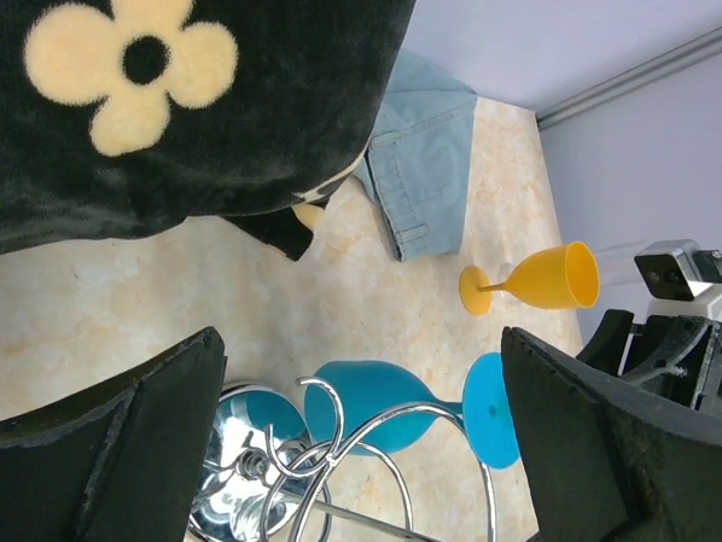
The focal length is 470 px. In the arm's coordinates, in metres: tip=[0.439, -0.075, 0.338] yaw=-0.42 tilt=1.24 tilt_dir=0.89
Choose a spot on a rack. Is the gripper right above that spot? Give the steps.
Rack: pixel (351, 475)
Where the gripper would land: (137, 386)
Error right in the image ≈ 0.233 m
Error up in the image ≈ -0.086 m
Image right, in the arm's axes = (cos(yaw), sin(yaw)) = (cos(-0.42), sin(-0.42)) = (0.913, -0.408)
Image up, in the arm's axes = (-sin(yaw), cos(yaw)) = (0.408, 0.913)
Move = error right × image right + error up × image up = 0.233 × (0.913, -0.408) + (-0.086) × (0.408, 0.913) = (0.178, -0.174) m
Target = tip + move = (0.439, -0.075) + (0.178, -0.174) = (0.617, -0.249) m
Length of the move = √(0.178² + (-0.174)²) = 0.249 m
Lined up (within 0.02 m)? 0.249 ≥ 0.02, so no
